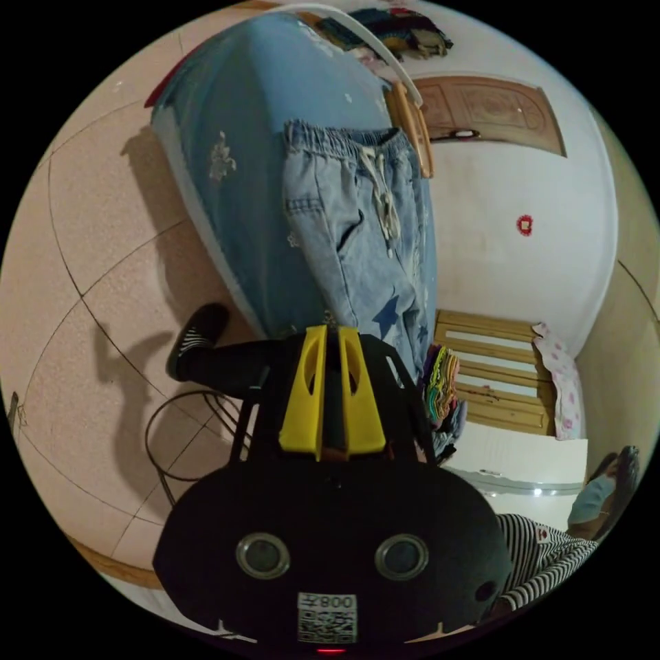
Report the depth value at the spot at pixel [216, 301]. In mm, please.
684 mm from the camera.
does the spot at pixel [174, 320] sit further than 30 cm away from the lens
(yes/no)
yes
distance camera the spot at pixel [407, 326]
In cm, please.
69.4 cm, roughly.
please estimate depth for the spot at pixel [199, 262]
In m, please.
0.591 m from the camera.
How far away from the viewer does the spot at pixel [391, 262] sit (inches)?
I'd estimate 15.1 in.
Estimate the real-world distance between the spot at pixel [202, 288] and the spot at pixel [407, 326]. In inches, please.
About 31.4 in.
